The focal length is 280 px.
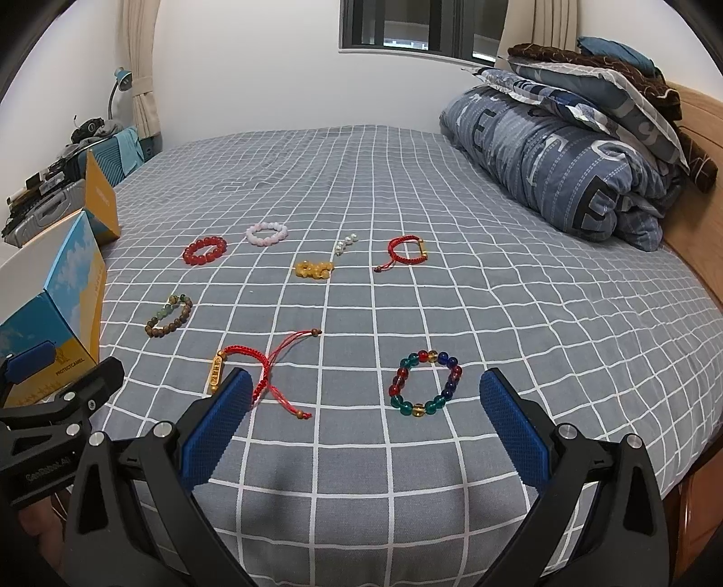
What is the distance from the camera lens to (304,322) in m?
0.266

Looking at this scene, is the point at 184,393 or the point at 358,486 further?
the point at 184,393

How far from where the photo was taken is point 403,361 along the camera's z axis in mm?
235

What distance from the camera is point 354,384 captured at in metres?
0.218

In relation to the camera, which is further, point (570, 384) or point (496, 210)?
point (496, 210)

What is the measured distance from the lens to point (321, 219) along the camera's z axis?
18.36 inches

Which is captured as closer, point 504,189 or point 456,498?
point 456,498

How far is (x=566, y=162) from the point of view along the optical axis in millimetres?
410

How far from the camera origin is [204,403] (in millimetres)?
77

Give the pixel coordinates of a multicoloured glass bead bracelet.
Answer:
(424, 382)

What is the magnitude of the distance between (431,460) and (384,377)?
0.082 metres

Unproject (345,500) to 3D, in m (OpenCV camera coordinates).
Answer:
(-0.015, 0.129, 0.138)

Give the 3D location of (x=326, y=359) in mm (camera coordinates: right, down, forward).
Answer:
(-38, 56, 235)

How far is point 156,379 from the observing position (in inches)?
7.60

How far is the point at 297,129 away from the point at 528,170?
0.987m

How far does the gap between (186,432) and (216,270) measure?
31.0 cm

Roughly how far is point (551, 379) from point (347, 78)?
1258 mm

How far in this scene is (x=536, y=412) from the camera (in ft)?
0.244
